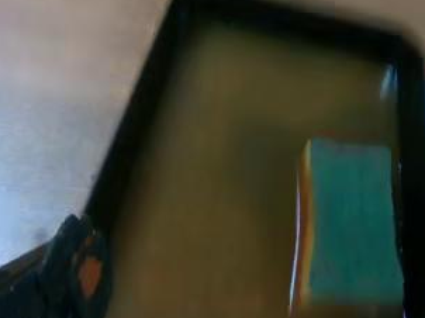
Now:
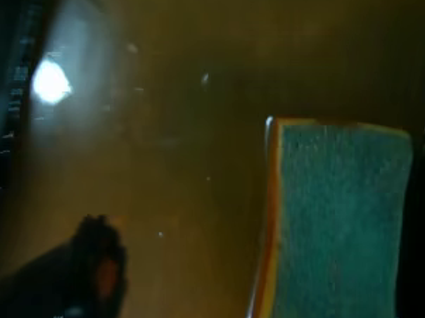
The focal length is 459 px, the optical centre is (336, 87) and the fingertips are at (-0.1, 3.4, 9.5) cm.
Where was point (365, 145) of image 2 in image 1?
[361, 151]
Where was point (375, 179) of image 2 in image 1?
[370, 170]
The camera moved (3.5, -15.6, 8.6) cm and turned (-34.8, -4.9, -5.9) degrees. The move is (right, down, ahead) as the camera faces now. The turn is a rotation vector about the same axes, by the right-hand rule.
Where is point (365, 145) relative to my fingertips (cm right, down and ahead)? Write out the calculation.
Same point in image 1: (361, 151)
Lens distortion: small
Without the rotation = (361, 151) rotated by (34.8, 4.9, 5.9) degrees = (415, -141)
Shift in y = -141 - 145 = -286 px
Pixels from centre = -141 - 87 = -228 px
Depth = (focal length * move down - pixels from centre * move ahead) / shift = (459 * (-15.6) - (-228) * 8.6) / (-286) = (-7160.4 - (-1960.8)) / (-286) = -5199.6 / (-286) = 18.2 cm
Right of the camera = (x - centre x) * depth / focal length = (365 - 336) * 18.2 / 459 = 1.1 cm
Down from the camera = (y - centre y) * depth / focal length = (145 - 87) * 18.2 / 459 = 2.3 cm
From the fingertips = (right, down, depth) - fingertips = (1.1, 2.3, 18.2) - (-0.1, 3.4, 9.5) = (1.2, -1.1, 8.7) cm
Between the fingers? no
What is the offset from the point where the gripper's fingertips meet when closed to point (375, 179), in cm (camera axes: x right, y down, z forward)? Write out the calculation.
Same point in image 1: (370, 170)
Lens distortion: small
Without the rotation = (370, 170) rotated by (34.8, 4.9, 5.9) degrees = (421, -117)
Shift in y = -117 - 179 = -296 px
Pixels from centre = -117 - 87 = -204 px
Depth = (focal length * move down - pixels from centre * move ahead) / shift = (459 * (-15.6) - (-204) * 8.6) / (-296) = (-7160.4 - (-1754.4)) / (-296) = -5406 / (-296) = 18.3 cm
Right of the camera = (x - centre x) * depth / focal length = (375 - 336) * 18.3 / 459 = 1.6 cm
Down from the camera = (y - centre y) * depth / focal length = (179 - 87) * 18.3 / 459 = 3.7 cm
From the fingertips = (right, down, depth) - fingertips = (1.6, 3.7, 18.3) - (-0.1, 3.4, 9.5) = (1.7, 0.3, 8.8) cm
Between the fingers? no
